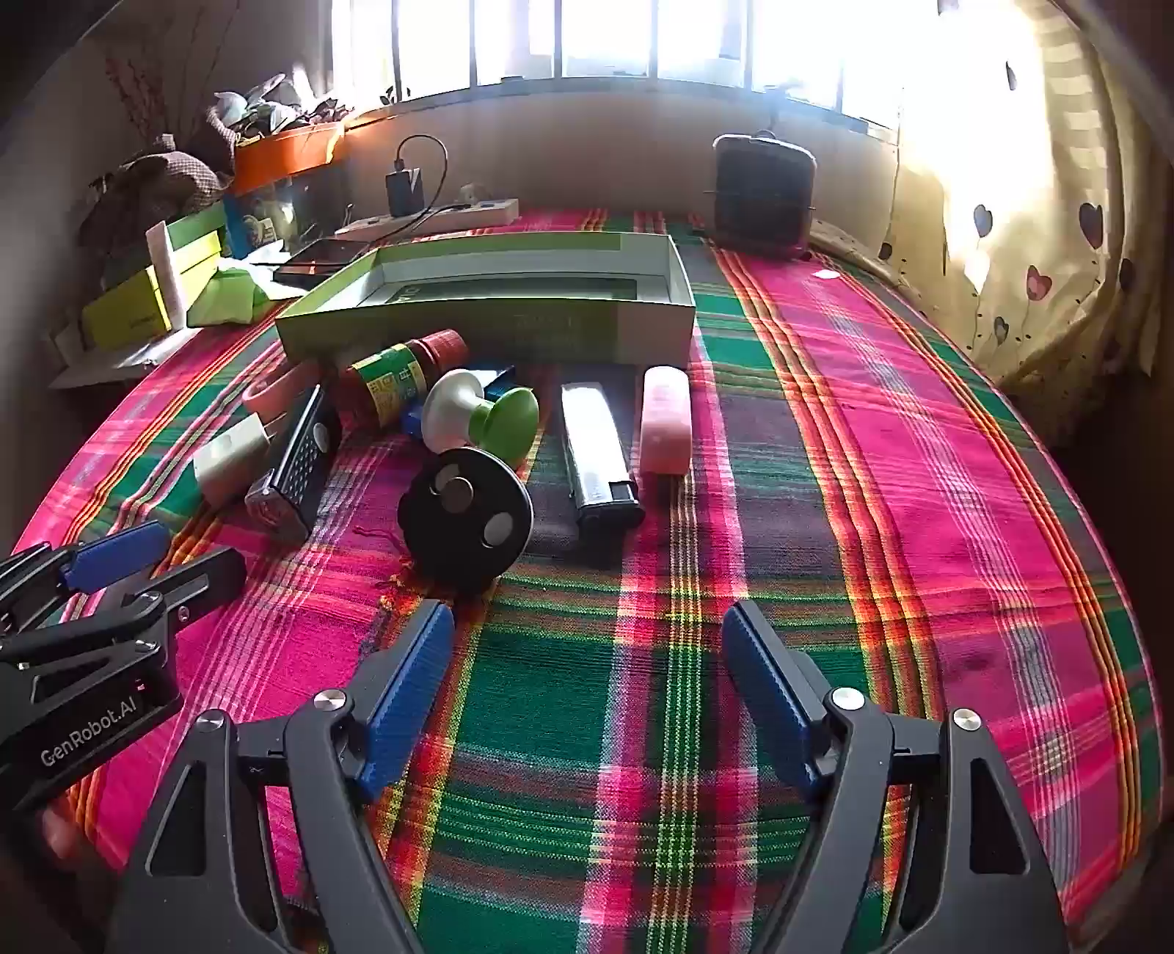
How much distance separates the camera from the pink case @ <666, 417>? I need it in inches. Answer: It's roughly 6.1 inches from the lens.
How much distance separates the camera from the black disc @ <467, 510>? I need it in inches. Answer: It's roughly 5.1 inches from the lens.
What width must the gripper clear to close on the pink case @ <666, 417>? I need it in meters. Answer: Just about 0.018 meters.
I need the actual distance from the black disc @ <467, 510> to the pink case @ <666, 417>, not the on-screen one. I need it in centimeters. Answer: It comes to 7.4 centimeters.
